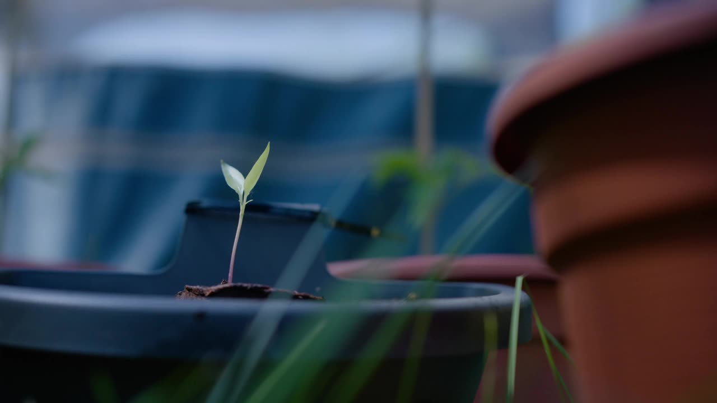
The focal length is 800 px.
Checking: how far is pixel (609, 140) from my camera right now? 271 millimeters
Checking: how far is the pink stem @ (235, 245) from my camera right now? 365 millimeters
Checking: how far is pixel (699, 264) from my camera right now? 259 millimeters
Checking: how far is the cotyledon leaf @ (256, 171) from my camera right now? 357 millimeters
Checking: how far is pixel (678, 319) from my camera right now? 261 millimeters
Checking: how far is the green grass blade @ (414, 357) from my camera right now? 277 millimeters
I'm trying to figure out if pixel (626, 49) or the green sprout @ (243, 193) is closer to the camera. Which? pixel (626, 49)
